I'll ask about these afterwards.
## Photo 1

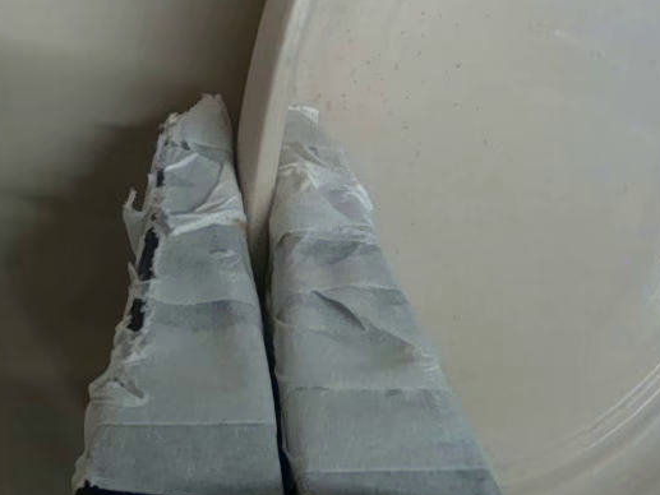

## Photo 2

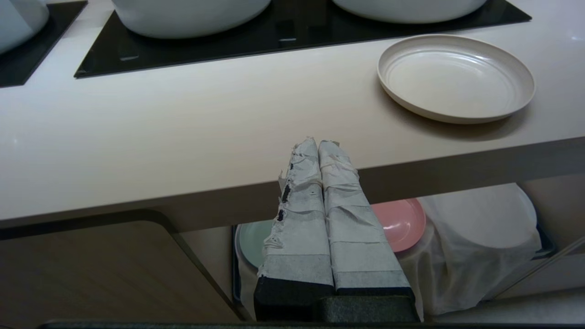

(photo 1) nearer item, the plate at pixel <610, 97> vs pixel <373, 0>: Pixel <373, 0>.
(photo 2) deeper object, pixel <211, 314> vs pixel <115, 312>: Pixel <211, 314>.
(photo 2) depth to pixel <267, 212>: 14.3 inches.
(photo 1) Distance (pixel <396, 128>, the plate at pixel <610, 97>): 2.5 inches.
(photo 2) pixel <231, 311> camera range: 24.9 inches.
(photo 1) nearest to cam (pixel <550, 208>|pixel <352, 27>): Pixel <352, 27>.
